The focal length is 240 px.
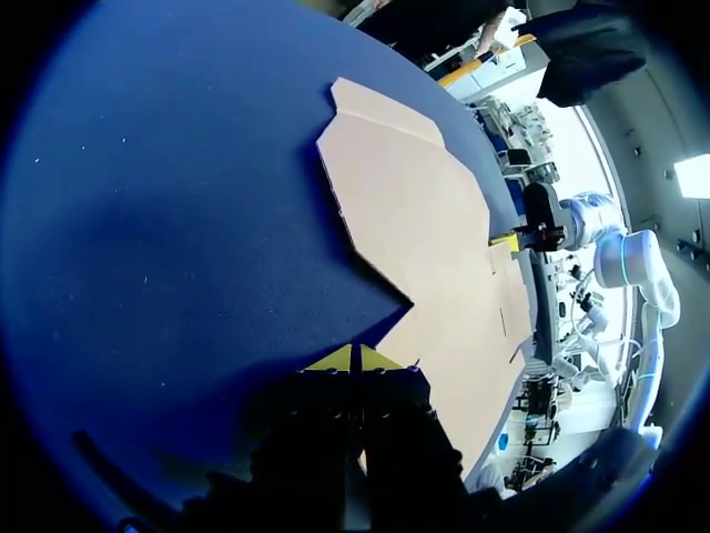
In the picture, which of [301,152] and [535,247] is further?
[535,247]

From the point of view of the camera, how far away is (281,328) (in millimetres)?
89

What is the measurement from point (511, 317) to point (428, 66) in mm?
3597

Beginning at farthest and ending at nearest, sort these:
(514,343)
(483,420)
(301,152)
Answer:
(514,343) → (483,420) → (301,152)

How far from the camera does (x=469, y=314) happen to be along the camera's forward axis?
0.600 feet

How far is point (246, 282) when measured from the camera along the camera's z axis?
0.277ft

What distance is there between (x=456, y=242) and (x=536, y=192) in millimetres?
231

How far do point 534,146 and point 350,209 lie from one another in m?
4.925

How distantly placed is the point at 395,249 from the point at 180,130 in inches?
5.38

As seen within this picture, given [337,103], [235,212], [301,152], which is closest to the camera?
[235,212]

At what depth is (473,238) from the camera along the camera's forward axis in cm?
22.9

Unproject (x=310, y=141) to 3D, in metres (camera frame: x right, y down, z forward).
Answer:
(-0.027, -0.069, 0.122)

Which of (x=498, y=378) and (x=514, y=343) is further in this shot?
(x=514, y=343)

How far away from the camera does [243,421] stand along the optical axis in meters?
0.067

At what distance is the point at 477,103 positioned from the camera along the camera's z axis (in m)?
3.286

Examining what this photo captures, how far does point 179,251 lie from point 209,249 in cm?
1.2

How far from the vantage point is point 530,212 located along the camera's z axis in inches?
11.71

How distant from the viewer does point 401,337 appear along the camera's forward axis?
0.416 feet

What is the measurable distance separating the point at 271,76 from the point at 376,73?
159 mm

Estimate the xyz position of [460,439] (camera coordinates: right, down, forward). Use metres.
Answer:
(0.090, 0.154, 0.144)

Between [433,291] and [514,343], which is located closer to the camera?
[433,291]

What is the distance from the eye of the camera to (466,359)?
0.542 ft

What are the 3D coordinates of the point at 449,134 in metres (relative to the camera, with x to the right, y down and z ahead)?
(0.144, -0.195, 0.306)
